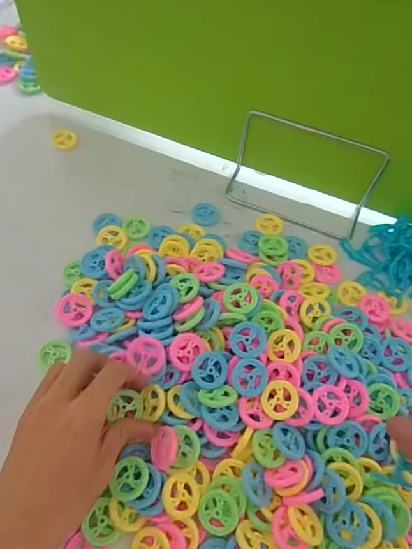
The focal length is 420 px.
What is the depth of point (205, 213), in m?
0.454
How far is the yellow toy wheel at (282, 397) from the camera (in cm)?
32.8
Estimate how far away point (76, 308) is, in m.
0.370
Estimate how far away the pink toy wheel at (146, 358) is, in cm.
33.2
